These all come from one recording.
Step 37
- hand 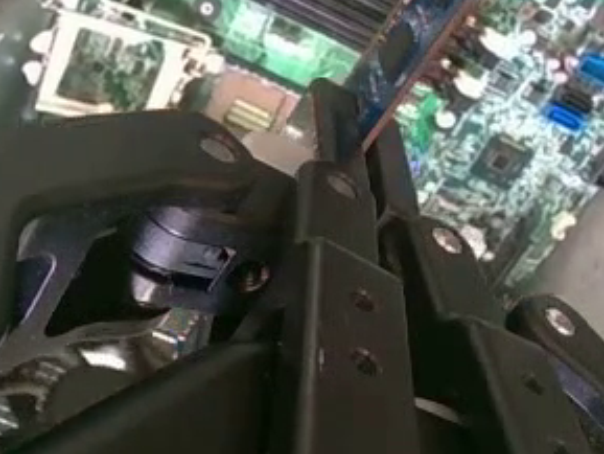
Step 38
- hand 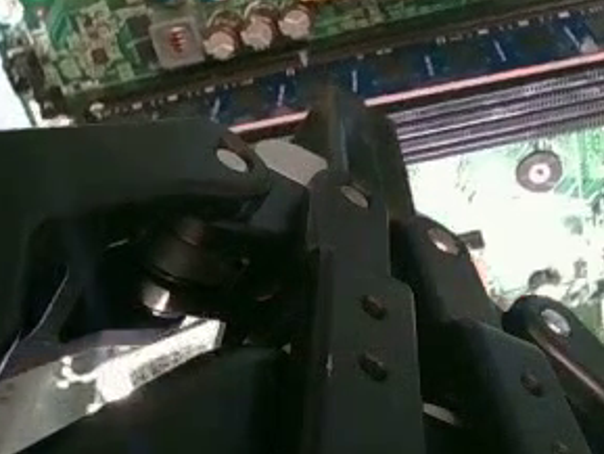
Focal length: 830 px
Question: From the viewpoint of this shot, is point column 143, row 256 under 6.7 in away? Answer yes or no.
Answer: Yes

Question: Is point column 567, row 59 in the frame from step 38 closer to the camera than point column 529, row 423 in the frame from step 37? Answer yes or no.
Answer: No

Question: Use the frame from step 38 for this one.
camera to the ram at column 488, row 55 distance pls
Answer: 6.7 in

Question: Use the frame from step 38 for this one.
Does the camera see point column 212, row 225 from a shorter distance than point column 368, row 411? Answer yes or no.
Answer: No

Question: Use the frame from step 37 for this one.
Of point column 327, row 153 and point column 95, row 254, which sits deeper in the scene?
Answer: Point column 327, row 153

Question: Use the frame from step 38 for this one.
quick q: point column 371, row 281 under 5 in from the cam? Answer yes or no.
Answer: Yes

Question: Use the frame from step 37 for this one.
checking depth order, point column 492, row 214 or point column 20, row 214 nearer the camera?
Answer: Point column 20, row 214

